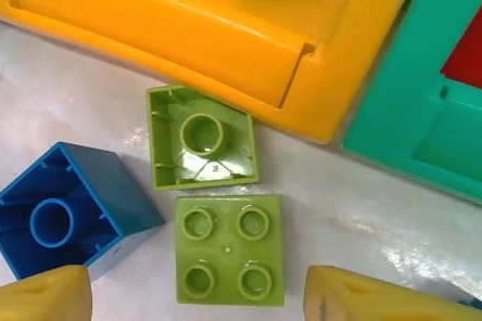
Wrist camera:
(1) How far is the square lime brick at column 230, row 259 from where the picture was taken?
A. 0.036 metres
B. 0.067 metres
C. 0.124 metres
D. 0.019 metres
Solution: C. 0.124 metres
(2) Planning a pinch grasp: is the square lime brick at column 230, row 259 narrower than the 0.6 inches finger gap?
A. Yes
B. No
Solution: B. No
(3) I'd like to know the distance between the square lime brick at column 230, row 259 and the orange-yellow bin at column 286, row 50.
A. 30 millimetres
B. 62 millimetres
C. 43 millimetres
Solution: B. 62 millimetres
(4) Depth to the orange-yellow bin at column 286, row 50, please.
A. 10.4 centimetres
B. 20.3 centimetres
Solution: A. 10.4 centimetres
